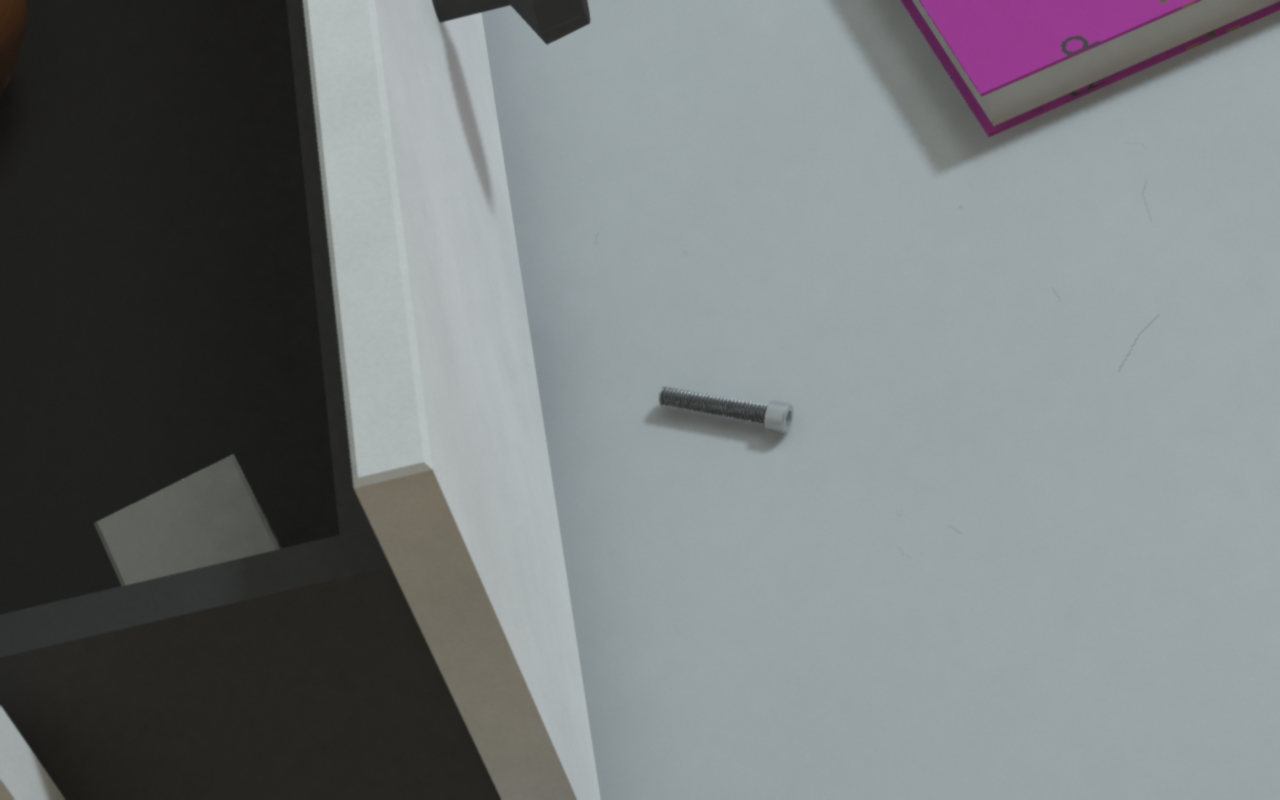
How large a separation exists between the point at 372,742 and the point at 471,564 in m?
0.053

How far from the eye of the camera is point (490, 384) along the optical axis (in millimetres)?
572

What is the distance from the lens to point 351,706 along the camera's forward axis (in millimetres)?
528

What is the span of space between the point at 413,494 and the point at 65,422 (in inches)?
7.97

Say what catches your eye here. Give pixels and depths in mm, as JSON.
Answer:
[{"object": "bolt", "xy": [728, 407], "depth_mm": 650}]

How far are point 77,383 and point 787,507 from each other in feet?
0.493

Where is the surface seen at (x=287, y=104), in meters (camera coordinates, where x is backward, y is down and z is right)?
(-0.708, -0.064, -0.076)

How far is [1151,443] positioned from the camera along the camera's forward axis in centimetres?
63.1

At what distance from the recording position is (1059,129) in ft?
2.237

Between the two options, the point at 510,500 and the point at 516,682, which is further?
the point at 510,500

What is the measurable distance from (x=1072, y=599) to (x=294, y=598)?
0.174m

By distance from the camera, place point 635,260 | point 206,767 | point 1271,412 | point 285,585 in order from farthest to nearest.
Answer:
point 635,260 > point 1271,412 > point 206,767 > point 285,585

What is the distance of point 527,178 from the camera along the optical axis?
703 millimetres

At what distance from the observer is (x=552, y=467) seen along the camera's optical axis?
2.153 feet

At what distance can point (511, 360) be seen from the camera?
0.614 metres

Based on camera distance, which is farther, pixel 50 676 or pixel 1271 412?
pixel 1271 412

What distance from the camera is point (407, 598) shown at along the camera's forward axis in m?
0.504

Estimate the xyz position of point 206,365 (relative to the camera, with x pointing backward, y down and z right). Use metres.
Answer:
(-0.669, -0.007, -0.089)
